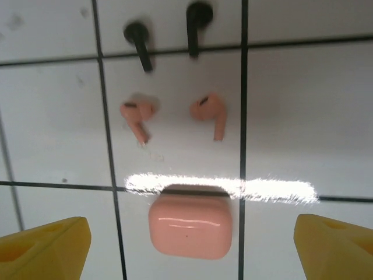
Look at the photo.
From the tips of the fingers, how far forward along the approach axis is the salmon-orange charging case near (189, 226) (inches)? Return JSON.
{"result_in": 1.8}
